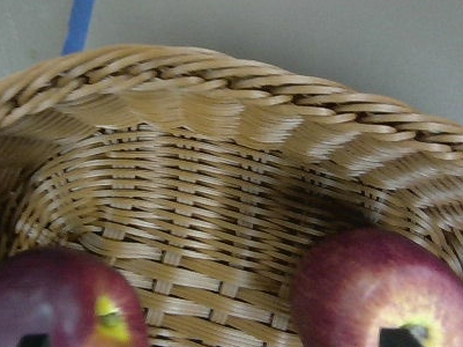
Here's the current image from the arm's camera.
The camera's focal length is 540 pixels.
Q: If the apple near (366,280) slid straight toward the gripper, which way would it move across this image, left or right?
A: left
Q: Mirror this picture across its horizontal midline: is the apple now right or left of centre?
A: right
